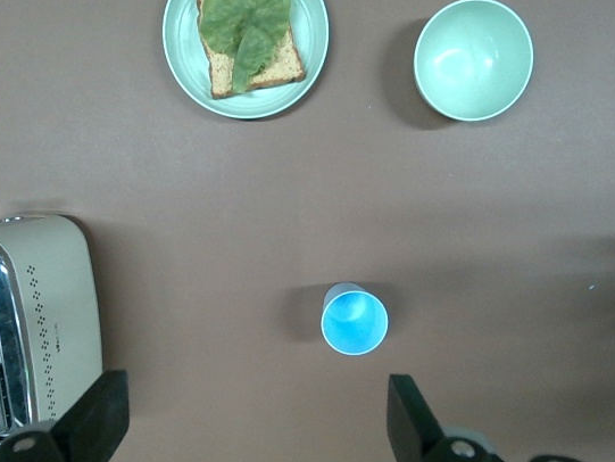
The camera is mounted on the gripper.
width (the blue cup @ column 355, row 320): 8.4 cm
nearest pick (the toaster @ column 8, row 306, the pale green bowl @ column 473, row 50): The toaster
